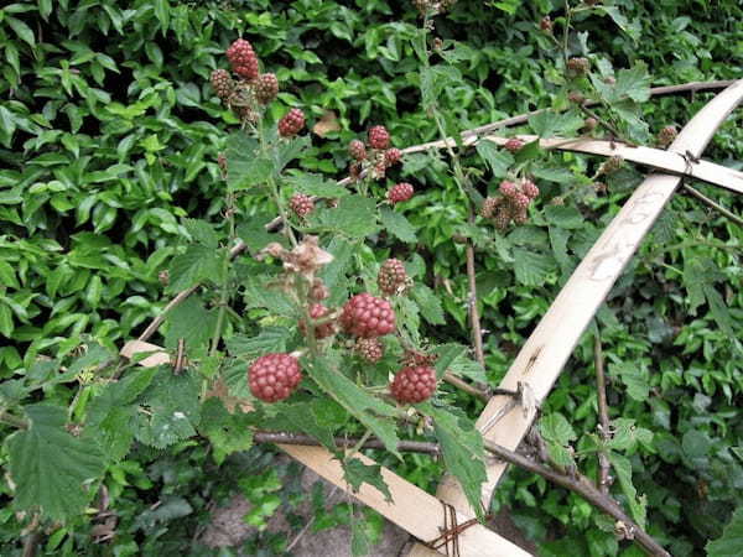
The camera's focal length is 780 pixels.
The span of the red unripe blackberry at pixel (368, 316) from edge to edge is 19 mm.
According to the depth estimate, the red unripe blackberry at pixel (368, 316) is 278 mm from the camera.
